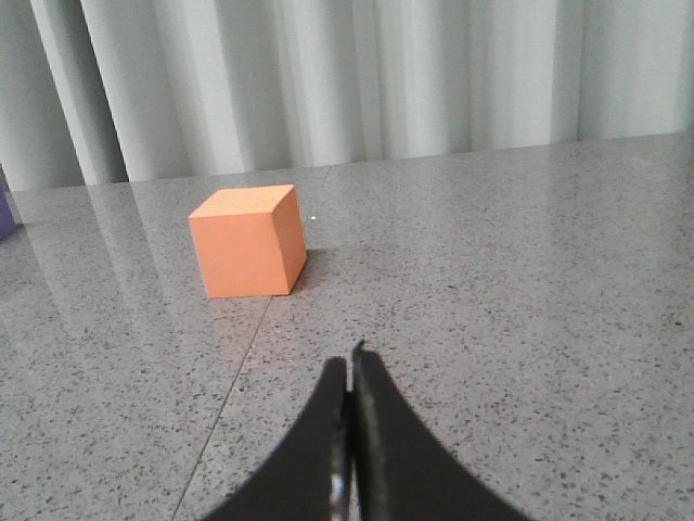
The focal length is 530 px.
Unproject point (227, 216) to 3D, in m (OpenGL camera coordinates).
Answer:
(-0.077, 0.021, -0.355)

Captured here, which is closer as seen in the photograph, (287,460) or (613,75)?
(287,460)

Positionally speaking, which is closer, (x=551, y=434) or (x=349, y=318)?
(x=551, y=434)

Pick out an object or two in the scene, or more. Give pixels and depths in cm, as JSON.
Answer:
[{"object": "orange block", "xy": [247, 240], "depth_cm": 36.0}]

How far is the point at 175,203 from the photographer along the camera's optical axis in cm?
61.4

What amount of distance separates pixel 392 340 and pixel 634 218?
0.247m

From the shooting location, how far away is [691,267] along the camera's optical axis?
344 mm

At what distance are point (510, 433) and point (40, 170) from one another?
747mm

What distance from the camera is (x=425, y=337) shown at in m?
0.304

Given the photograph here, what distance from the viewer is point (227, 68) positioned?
654 millimetres

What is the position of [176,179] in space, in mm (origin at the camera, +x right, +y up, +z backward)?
(-224, 91, -718)

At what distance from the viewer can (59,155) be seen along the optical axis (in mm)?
759

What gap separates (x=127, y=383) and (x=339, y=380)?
23.5 cm

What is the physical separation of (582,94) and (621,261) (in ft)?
1.298

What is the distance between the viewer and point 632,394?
24.3 cm

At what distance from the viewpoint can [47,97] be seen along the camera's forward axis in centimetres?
73.2

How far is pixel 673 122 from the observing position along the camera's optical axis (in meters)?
0.658

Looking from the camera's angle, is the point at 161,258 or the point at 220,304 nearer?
the point at 220,304
